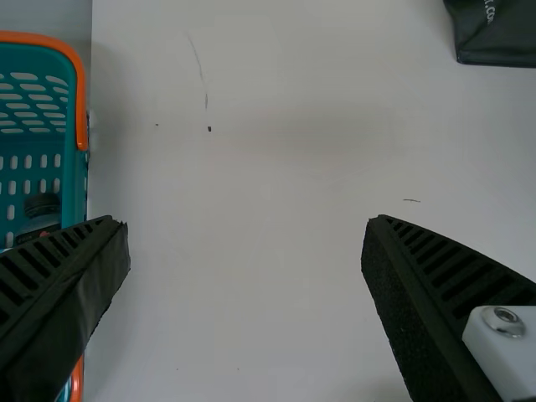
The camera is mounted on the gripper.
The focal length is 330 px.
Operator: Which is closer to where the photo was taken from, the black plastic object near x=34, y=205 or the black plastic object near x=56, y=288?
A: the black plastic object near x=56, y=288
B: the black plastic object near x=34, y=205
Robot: A: the black plastic object near x=56, y=288
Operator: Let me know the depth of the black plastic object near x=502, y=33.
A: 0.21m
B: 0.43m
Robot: B: 0.43m
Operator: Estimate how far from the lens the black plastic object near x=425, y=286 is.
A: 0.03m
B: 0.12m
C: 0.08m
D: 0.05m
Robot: C: 0.08m
